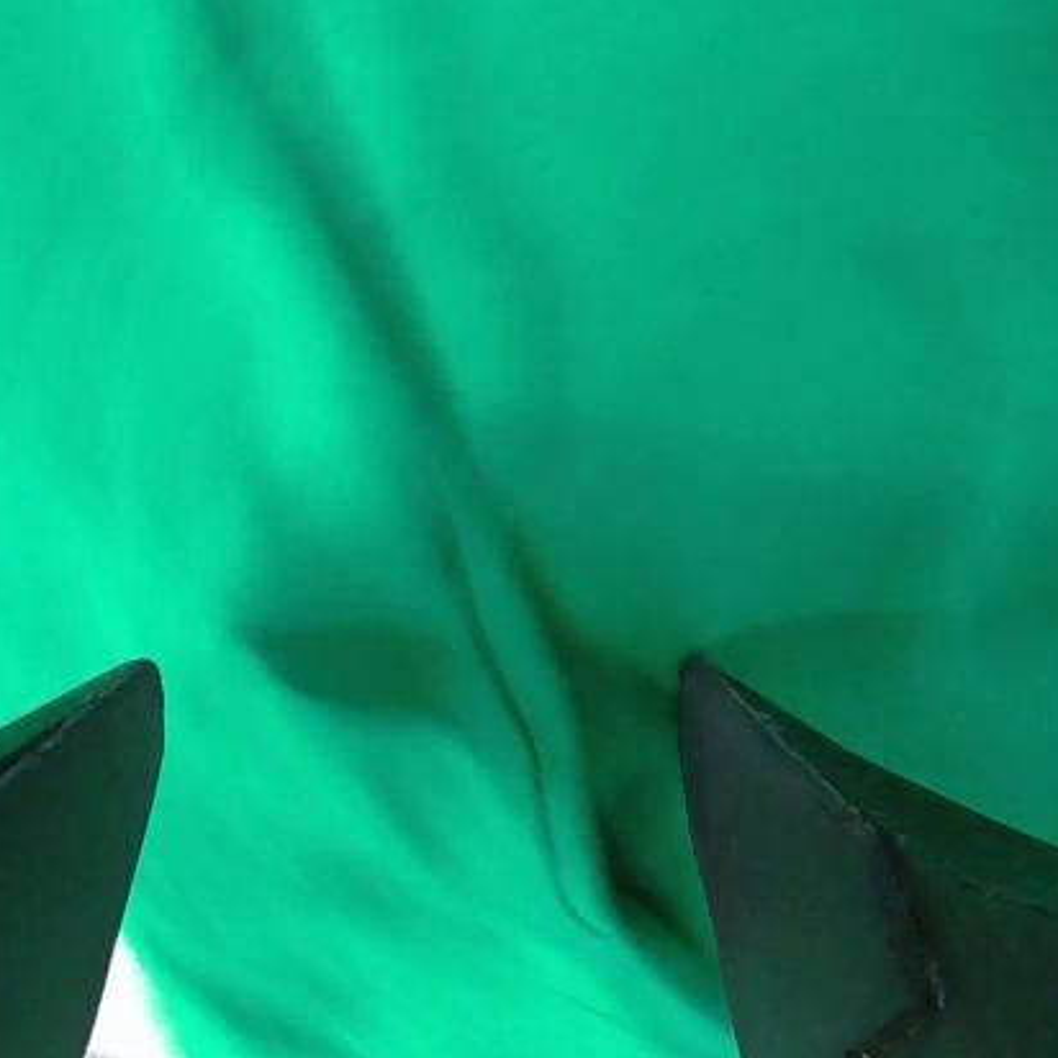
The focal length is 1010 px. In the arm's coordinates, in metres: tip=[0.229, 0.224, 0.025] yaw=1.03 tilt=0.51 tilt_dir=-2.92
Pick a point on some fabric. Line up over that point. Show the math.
Fabric: pixel (412, 342)
Going straight down, the gripper lands at: (448, 641)
Error right in the image ≈ -0.005 m
Error up in the image ≈ 0.047 m
Image right, in the arm's axes = (cos(yaw), sin(yaw)) = (cos(1.03), sin(1.03)) = (0.515, 0.857)
Image up, in the arm's axes = (-sin(yaw), cos(yaw)) = (-0.857, 0.515)
Move = error right × image right + error up × image up = -0.005 × (0.515, 0.857) + 0.047 × (-0.857, 0.515) = (-0.043, 0.020) m
Goal = tip + move = (0.229, 0.224) + (-0.043, 0.020) = (0.186, 0.244) m
Length of the move = √((-0.043)² + 0.020²) = 0.047 m
Lined up before the move (within 0.02 m)? 0.047 ≥ 0.02, so no
